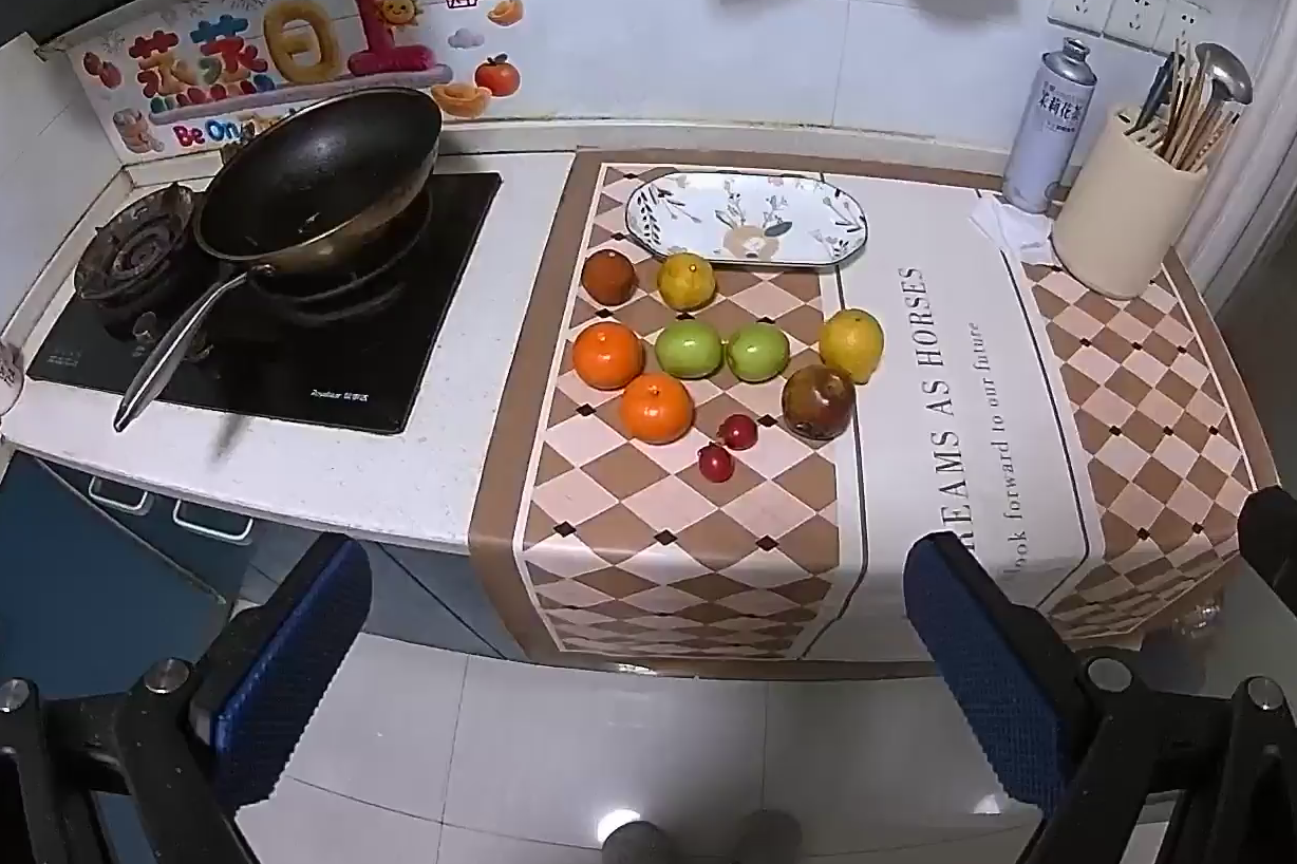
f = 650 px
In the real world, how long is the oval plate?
That's around 29 cm.
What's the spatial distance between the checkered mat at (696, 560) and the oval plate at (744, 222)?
That's roughly 41 cm.
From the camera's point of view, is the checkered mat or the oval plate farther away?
I think the oval plate.
